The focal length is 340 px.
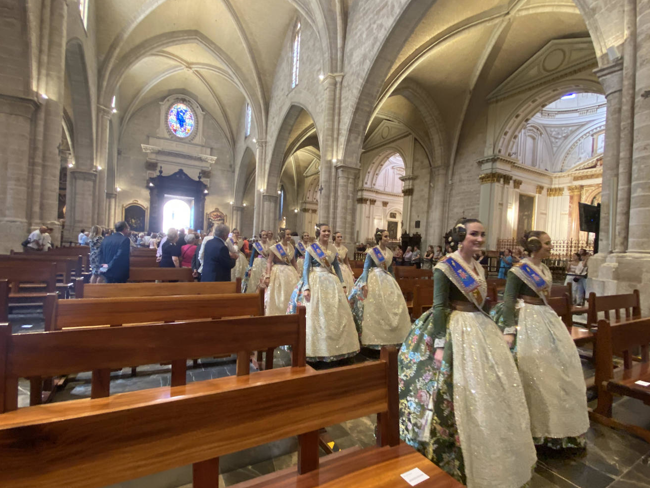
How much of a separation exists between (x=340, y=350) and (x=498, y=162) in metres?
14.1

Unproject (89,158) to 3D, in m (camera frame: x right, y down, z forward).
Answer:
(-10.61, -3.86, 15.62)

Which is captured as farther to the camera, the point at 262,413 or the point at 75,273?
the point at 75,273

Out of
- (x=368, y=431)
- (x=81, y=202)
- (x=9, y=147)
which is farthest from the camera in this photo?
(x=81, y=202)

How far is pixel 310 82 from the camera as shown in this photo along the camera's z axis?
15.1m

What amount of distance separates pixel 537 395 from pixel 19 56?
12464 mm

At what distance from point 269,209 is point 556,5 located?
15148 millimetres

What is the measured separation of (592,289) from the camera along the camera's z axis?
5.58 metres

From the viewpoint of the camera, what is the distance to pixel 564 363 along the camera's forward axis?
94.4 inches

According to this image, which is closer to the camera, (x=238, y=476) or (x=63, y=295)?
(x=238, y=476)

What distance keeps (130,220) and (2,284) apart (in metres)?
24.2

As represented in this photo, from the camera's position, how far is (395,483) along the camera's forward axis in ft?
4.15

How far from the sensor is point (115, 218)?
76.4ft

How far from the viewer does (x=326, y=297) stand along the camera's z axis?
4.08 metres

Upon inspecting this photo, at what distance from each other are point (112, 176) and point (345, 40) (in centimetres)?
1846

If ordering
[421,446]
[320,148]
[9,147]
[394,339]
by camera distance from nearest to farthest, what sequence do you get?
1. [421,446]
2. [394,339]
3. [9,147]
4. [320,148]

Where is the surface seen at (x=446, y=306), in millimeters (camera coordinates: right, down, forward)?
(796, 411, 2209)

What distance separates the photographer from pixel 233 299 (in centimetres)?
312

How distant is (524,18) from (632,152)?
389 inches

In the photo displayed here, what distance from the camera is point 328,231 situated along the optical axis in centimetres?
432

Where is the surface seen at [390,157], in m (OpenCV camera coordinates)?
(4.92, -6.43, 25.47)

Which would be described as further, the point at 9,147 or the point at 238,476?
the point at 9,147

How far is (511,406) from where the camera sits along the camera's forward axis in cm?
184
